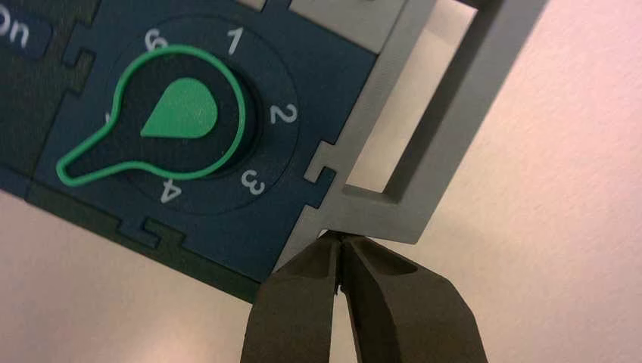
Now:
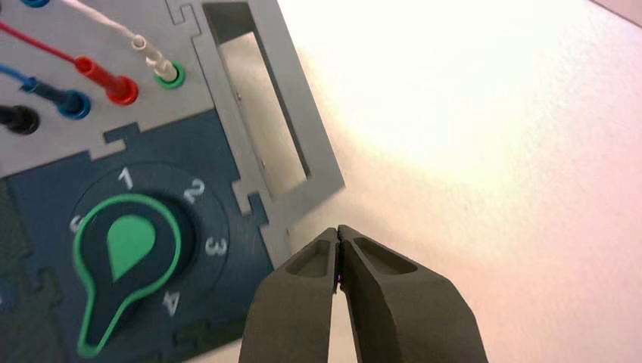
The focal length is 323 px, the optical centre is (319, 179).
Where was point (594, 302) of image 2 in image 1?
out of view
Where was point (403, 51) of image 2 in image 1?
out of view
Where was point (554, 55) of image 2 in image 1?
out of view
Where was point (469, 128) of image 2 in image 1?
out of view
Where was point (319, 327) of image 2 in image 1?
on the gripper
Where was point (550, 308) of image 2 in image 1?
out of view
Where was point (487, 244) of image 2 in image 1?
out of view
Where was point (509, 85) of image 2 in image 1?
out of view
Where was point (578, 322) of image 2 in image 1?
out of view
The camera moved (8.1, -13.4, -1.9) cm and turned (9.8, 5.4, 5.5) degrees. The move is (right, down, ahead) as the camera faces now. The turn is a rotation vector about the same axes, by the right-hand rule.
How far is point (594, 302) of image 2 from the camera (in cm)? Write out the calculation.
Same point in image 1: out of view, so can't triangulate
Depth by eye ≈ 26.2 cm
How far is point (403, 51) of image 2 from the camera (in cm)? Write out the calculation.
Same point in image 1: out of view, so can't triangulate
Depth by eye ≈ 26.4 cm
